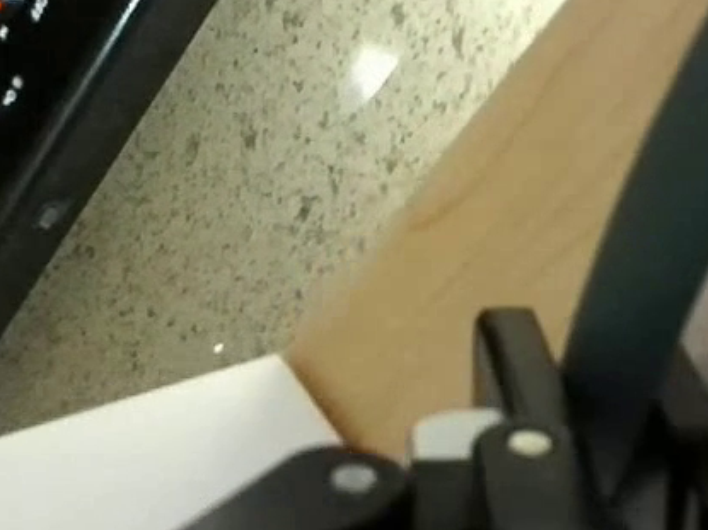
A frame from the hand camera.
How far apart are the spot at pixel <620, 353> and the spot at pixel <618, 283> in real space, point to point? Tell me briefly.
About 9 mm apart.
Let me know the depth of the spot at pixel <516, 399>. Tell me briefly.
Around 145 mm.
Judge whether the spot at pixel <96, 421> lies more than 600 mm away from the camera.
No.
delta depth the spot at pixel <377, 179> vs the spot at pixel <162, 520>? Tell me briefly.
Just about 382 mm.
Estimate the true distance between the spot at pixel <516, 399> and the spot at pixel <96, 421>. Answer in a sentence.
I get 127 mm.
Estimate the distance between the camera and the spot at pixel <667, 403>. Answer in a sentence.
The depth is 144 mm.
